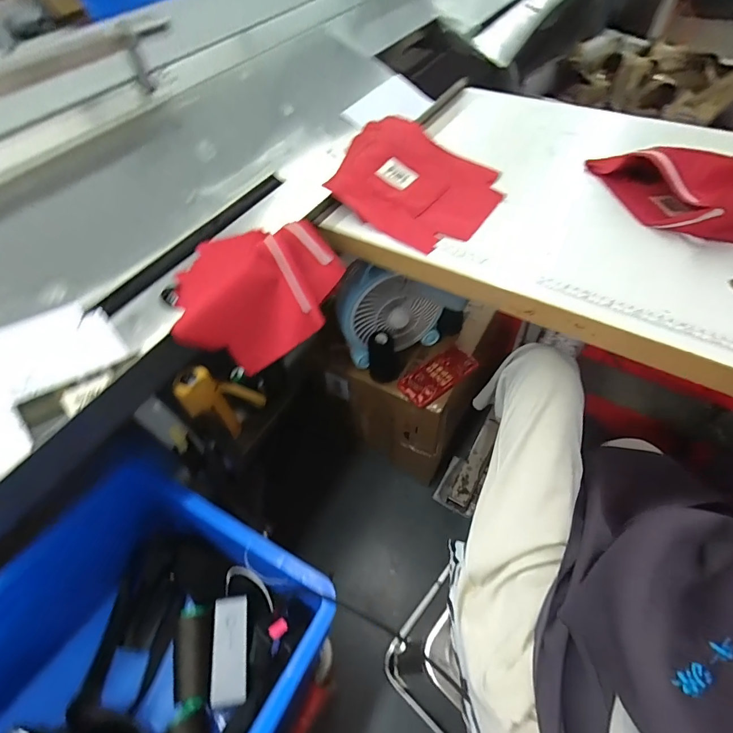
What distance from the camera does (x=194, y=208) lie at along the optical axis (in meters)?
0.651

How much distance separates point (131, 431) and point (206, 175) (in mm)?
442

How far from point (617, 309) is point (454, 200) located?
0.836 ft

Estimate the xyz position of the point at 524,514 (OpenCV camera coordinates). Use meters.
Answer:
(0.173, 0.162, 0.443)

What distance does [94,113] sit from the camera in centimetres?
71.0

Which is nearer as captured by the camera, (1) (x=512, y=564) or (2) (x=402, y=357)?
(1) (x=512, y=564)

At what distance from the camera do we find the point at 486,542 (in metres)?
0.455

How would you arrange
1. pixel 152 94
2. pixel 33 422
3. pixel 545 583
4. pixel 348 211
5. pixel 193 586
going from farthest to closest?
pixel 152 94, pixel 193 586, pixel 348 211, pixel 33 422, pixel 545 583

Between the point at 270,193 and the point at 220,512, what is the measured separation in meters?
0.512

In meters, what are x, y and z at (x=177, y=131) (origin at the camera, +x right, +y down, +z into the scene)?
(-0.322, -0.400, 0.688)

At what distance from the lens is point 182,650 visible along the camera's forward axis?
0.565 metres

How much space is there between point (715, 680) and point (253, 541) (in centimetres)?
45.3

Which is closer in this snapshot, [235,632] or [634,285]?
[235,632]

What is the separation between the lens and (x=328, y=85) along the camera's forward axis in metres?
1.080

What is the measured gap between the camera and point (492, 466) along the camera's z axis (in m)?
0.496

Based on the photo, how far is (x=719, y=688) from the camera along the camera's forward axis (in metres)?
0.199

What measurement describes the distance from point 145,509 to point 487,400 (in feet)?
2.140

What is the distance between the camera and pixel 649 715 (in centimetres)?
20.0

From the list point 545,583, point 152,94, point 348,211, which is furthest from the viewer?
point 152,94

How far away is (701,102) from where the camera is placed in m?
1.343

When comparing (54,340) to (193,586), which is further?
(193,586)

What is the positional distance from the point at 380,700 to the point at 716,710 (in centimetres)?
84.0

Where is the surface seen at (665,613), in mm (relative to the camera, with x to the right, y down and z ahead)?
(188, 156, 254)
